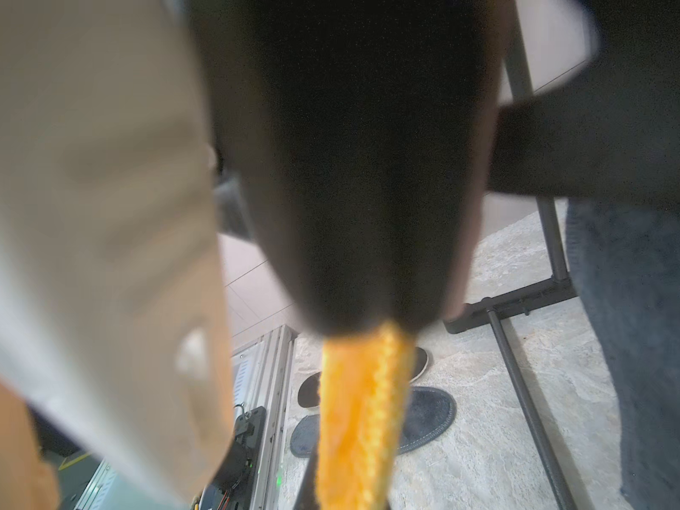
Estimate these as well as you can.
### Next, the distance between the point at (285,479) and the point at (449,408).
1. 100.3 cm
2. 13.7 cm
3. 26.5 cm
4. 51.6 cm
3

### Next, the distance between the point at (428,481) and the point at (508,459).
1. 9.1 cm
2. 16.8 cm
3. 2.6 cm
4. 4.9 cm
1

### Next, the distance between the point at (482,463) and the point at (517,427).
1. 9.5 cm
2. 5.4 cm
2

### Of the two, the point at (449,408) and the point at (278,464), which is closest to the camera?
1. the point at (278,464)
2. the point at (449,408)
2

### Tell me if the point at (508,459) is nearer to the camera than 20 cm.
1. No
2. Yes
1

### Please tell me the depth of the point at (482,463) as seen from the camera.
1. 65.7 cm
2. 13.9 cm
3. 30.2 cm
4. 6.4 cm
3

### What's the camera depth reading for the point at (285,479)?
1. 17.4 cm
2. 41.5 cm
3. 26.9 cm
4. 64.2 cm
2

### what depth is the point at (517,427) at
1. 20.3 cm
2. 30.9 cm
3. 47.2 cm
2

